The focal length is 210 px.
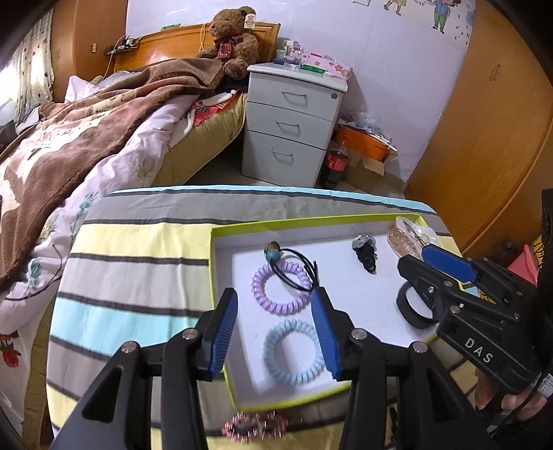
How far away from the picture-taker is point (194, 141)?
63.6cm

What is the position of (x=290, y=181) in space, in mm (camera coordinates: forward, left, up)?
(1048, -88, 284)

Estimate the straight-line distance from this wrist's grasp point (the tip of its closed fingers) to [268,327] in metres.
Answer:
0.06

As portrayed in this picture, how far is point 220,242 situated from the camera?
197 mm

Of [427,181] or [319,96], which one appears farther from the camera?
[427,181]

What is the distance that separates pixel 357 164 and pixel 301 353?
1104 mm

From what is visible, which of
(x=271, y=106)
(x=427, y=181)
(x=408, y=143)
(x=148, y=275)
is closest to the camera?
(x=148, y=275)

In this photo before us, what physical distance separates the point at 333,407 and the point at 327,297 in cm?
11.5

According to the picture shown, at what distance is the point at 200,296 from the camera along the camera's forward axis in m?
0.18

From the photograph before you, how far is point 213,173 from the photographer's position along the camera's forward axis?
1.06 metres

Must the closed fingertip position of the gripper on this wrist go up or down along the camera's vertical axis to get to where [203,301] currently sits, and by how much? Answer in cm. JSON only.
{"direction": "down", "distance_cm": 2.1}

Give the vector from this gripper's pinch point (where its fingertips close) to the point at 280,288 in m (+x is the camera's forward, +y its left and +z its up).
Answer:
(0.061, -0.007, -0.011)

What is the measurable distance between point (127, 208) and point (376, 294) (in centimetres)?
31.3

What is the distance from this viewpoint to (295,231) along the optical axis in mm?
214

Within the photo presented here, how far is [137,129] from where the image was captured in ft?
1.42

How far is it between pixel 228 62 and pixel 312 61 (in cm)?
42.8

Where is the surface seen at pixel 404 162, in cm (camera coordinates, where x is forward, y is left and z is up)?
(116.7, -88.2, 50.8)

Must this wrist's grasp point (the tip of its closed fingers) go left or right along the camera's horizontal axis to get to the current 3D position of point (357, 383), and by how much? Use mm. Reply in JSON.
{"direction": "right", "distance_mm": 27}

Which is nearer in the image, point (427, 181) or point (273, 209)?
point (273, 209)

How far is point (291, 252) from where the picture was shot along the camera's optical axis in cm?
21.0

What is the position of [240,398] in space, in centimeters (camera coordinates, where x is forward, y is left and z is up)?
(12.7, 2.5, -12.2)

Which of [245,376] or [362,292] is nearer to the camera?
[245,376]

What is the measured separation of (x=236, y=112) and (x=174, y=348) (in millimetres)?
935

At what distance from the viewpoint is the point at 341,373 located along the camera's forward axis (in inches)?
2.50

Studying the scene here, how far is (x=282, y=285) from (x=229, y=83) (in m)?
0.98

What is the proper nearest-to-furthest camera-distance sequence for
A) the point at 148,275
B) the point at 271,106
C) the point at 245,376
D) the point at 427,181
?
1. the point at 245,376
2. the point at 148,275
3. the point at 271,106
4. the point at 427,181

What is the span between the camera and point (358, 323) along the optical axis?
0.18 m
